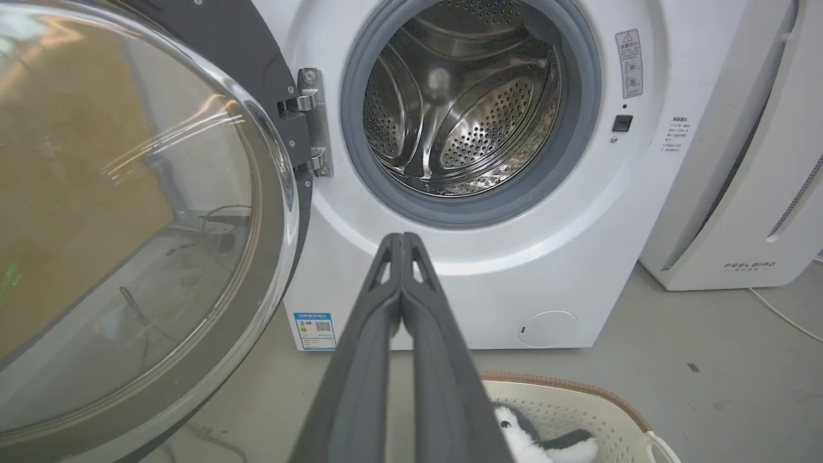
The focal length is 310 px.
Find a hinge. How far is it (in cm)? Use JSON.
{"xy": [310, 101], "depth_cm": 37.4}
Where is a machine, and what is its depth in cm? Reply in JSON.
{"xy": [735, 238], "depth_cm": 68.5}
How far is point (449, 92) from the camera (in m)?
0.74
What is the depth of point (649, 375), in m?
0.61
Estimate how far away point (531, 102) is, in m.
0.74
